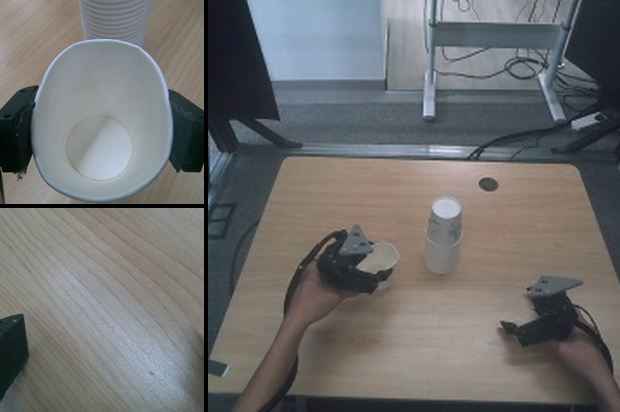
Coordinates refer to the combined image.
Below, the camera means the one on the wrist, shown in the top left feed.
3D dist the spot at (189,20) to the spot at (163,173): 21 cm
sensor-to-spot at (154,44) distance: 24 cm
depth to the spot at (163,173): 17 cm
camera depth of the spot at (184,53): 24 cm
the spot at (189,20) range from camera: 26 cm
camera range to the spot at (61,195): 16 cm
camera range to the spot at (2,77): 23 cm
